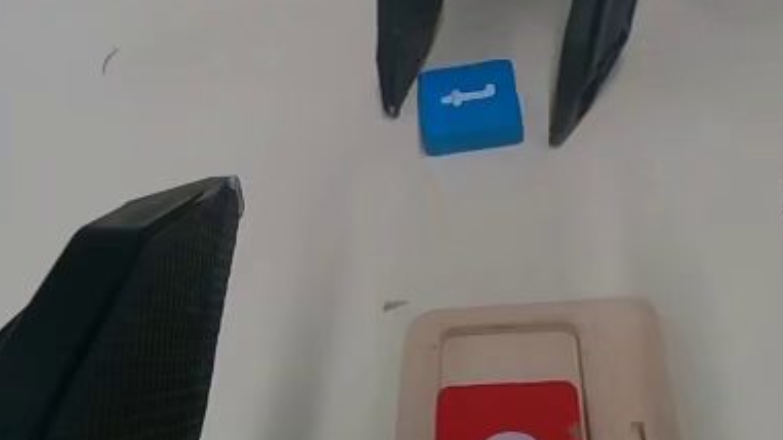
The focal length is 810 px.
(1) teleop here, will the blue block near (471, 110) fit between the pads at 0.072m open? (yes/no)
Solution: yes
